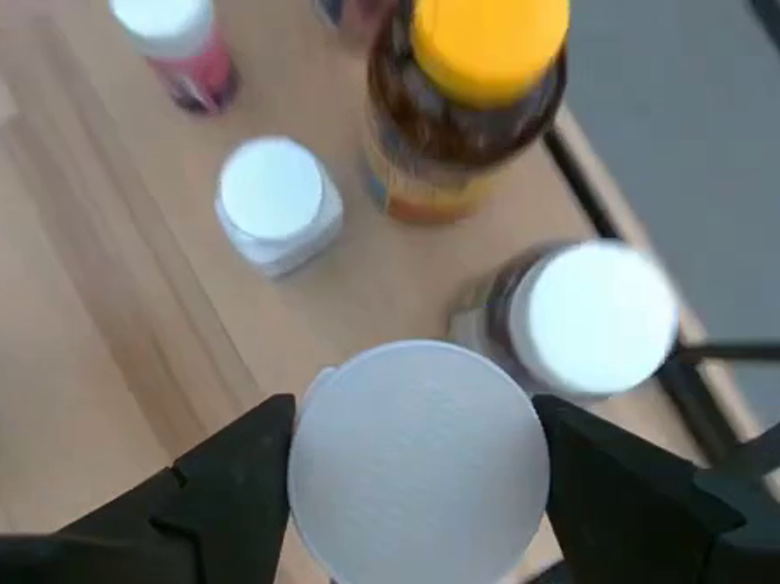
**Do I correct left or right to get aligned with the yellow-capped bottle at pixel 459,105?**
right

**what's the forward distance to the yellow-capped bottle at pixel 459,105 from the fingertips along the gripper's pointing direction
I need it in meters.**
0.103 m

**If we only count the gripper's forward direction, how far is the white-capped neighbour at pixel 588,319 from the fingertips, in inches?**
3.1 in

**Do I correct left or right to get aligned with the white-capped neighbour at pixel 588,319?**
right

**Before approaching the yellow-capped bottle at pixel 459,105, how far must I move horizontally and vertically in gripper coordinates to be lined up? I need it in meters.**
right 0.019 m, then up 0.055 m

